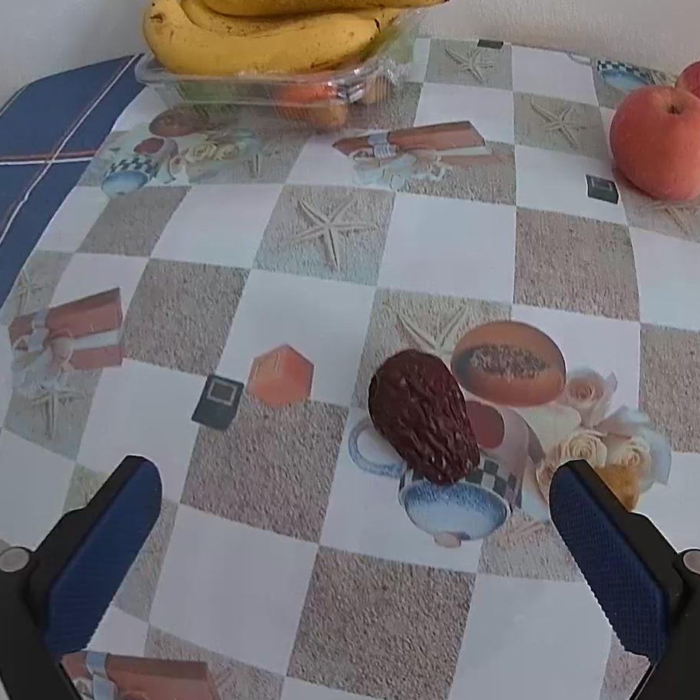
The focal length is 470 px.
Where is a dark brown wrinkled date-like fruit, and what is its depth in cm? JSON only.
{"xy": [417, 406], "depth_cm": 17.0}
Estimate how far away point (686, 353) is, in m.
0.19
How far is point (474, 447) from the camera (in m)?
0.17
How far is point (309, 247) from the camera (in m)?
0.24
